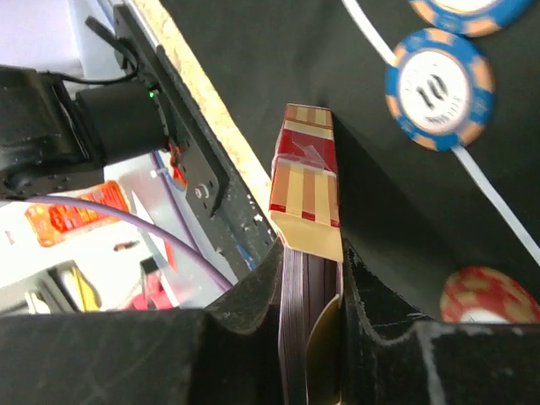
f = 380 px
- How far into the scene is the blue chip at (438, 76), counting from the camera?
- ~125 mm
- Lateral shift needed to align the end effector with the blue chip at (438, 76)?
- Right by 41 mm
